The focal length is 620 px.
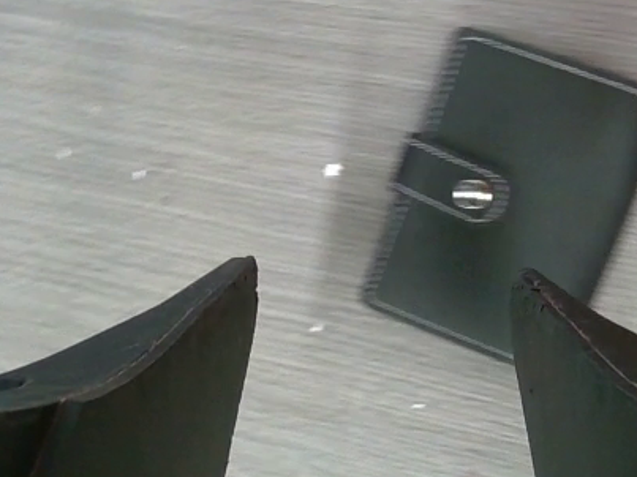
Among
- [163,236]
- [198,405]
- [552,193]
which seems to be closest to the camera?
[198,405]

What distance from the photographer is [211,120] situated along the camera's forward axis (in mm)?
247

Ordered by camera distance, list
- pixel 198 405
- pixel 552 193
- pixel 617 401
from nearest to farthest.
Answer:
pixel 617 401 → pixel 198 405 → pixel 552 193

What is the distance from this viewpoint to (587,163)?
0.638ft

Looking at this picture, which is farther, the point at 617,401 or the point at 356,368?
the point at 356,368

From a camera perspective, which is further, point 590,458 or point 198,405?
point 198,405

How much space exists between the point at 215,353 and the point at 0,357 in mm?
204

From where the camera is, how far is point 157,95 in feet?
0.828

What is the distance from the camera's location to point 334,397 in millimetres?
248

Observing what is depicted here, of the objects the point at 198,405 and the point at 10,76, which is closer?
the point at 198,405

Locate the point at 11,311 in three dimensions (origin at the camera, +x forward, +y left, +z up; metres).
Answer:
(0.282, 0.130, -0.031)

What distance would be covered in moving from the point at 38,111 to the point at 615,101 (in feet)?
0.739

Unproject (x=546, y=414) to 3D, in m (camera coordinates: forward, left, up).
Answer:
(0.113, -0.043, -0.033)

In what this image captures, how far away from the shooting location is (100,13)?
0.834ft

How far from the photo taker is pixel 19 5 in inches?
10.37

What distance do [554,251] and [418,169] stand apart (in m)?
0.054

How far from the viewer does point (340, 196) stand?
237 mm

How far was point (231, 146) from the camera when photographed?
0.809 feet

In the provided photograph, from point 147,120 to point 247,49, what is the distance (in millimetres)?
50

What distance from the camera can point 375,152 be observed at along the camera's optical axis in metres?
0.232

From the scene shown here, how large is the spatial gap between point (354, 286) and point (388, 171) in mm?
46

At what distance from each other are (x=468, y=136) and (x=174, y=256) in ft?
0.420

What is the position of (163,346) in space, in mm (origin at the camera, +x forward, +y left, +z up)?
(97, 23, -16)
